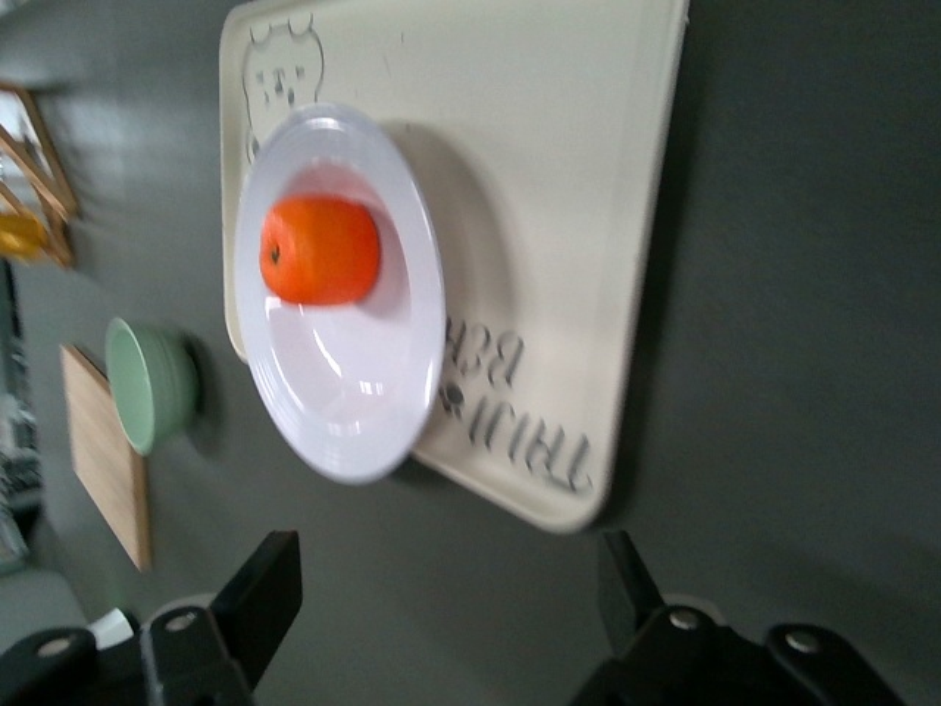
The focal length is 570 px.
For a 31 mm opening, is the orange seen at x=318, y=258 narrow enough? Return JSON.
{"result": false}
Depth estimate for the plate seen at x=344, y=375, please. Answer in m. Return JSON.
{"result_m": 0.382}
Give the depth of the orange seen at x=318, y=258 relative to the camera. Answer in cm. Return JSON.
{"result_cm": 31.2}
